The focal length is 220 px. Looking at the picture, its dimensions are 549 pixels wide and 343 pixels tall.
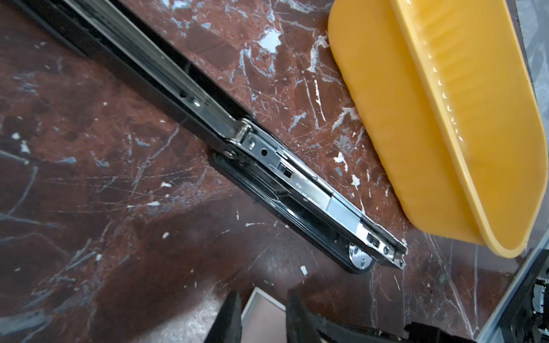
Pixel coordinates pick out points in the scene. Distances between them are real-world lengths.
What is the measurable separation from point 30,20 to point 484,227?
279 mm

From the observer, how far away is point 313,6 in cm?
18.9

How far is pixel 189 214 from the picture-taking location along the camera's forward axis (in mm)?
126

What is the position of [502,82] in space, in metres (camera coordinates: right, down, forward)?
(0.224, -0.081, 0.233)

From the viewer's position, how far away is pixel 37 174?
0.314 ft

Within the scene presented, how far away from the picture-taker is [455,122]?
0.273 m

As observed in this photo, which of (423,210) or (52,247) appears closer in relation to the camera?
(52,247)

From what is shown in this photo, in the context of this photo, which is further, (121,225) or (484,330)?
(484,330)

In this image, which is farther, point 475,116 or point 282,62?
point 475,116

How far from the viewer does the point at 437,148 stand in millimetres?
155

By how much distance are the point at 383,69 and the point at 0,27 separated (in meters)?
0.207

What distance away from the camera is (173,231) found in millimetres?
121

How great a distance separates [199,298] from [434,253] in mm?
241

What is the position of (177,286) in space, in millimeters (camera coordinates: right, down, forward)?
(-54, 60, 120)

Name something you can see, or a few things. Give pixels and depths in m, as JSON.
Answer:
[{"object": "yellow tray", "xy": [394, 116], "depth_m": 0.170}, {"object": "long black stapler", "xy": [188, 102], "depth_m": 0.107}, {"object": "grey strip", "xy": [342, 206], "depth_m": 0.145}]

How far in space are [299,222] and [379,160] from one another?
0.107 metres

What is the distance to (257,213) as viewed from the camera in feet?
0.484

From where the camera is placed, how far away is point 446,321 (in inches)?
9.50
